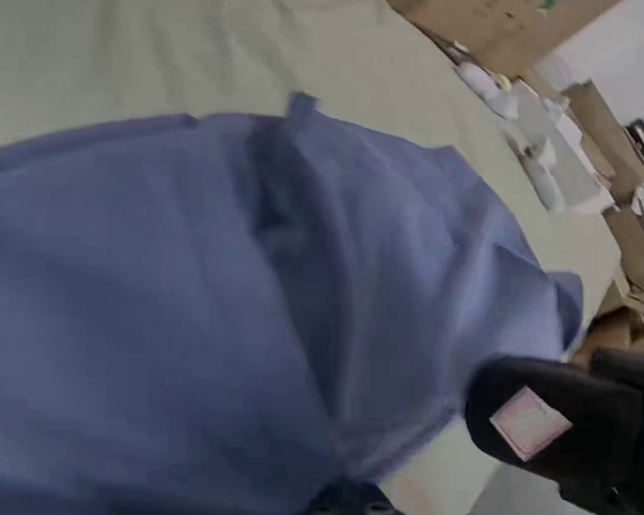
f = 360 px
I need to know: is point (105, 140) nearer the camera than point (541, 236) is? Format: JSON
Answer:
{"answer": true}
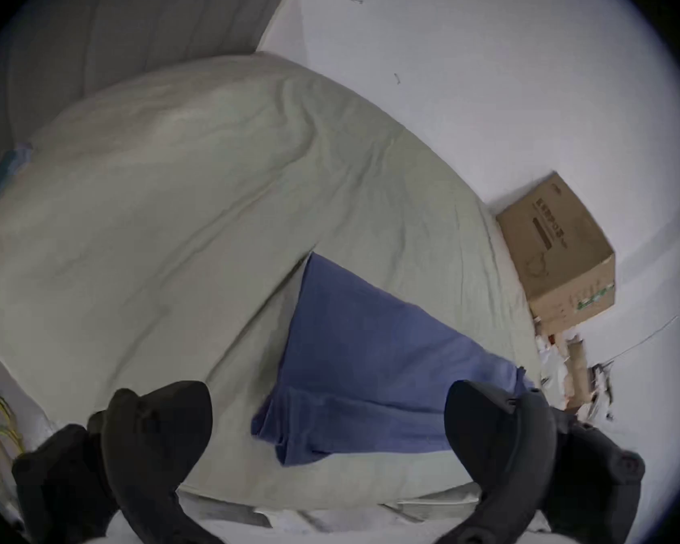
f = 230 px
I need to know: is point (426, 283) nearer the camera than point (500, 343) is? Format: JSON
Answer:
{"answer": true}
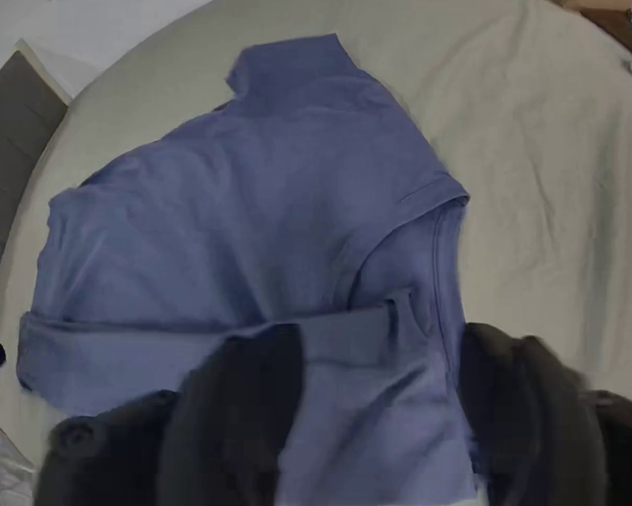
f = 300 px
I need to know: is point (534, 248) nearer the camera than point (204, 93) is? Format: JSON
Answer:
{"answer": true}
